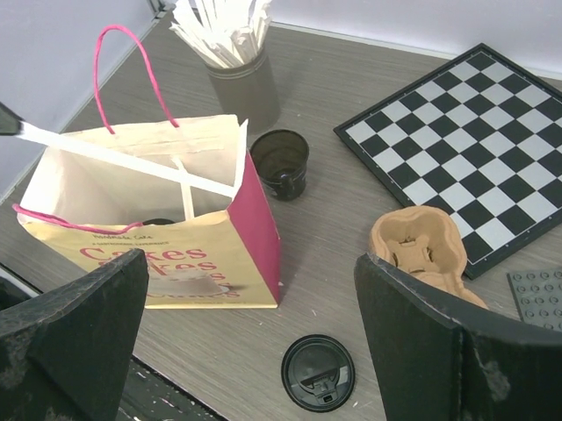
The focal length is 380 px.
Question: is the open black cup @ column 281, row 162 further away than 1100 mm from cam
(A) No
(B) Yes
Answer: (A)

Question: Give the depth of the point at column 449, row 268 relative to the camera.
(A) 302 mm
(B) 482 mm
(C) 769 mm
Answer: (B)

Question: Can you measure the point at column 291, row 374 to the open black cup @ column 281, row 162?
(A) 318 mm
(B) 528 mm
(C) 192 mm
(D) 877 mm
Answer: (A)

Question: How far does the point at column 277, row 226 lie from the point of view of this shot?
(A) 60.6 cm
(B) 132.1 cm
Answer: (A)

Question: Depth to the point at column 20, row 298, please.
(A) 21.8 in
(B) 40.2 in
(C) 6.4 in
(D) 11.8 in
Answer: (A)

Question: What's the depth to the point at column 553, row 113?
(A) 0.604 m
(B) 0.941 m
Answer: (A)

